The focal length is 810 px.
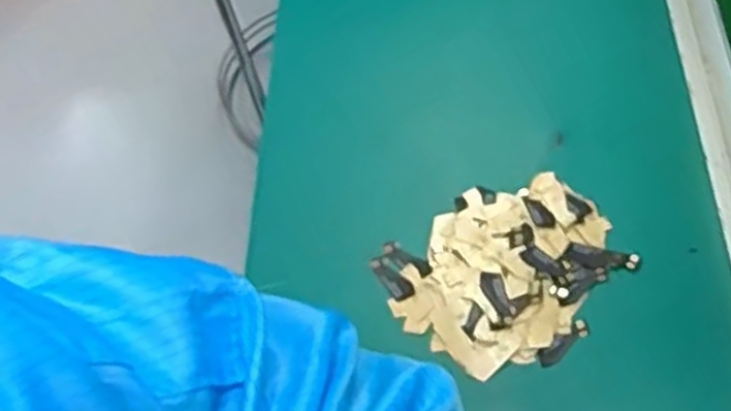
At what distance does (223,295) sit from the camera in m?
0.358

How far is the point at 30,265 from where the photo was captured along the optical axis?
330 mm

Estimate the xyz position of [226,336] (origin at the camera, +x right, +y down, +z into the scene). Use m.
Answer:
(-0.054, 0.053, 0.357)

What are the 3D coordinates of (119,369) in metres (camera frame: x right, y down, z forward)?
(-0.078, 0.053, 0.294)

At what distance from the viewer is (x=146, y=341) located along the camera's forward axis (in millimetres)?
326

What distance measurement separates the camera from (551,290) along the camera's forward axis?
0.480m

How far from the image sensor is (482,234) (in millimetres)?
509

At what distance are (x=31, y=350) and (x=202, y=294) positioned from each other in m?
0.091

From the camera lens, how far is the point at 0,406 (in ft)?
0.847

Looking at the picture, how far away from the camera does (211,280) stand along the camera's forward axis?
35.5 cm

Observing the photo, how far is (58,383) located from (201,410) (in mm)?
67

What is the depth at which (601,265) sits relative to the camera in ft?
1.594

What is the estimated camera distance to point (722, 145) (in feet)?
1.694

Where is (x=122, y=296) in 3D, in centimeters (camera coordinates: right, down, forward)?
(-8.8, 3.3, 33.2)
